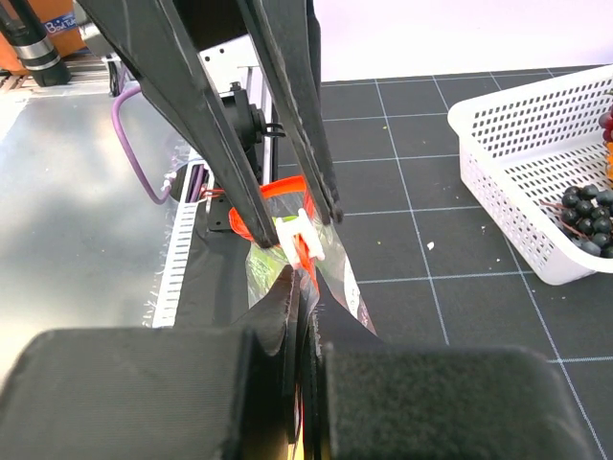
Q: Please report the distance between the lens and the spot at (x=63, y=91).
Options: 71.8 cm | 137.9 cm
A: 71.8 cm
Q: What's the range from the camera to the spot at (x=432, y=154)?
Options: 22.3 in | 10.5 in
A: 22.3 in
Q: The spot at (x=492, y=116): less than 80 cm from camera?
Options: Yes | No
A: Yes
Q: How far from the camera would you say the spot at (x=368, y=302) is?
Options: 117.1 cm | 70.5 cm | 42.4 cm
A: 42.4 cm
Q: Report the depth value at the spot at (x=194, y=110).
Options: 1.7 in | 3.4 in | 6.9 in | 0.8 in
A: 3.4 in
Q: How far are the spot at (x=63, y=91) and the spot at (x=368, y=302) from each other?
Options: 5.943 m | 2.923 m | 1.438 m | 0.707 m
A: 0.707 m
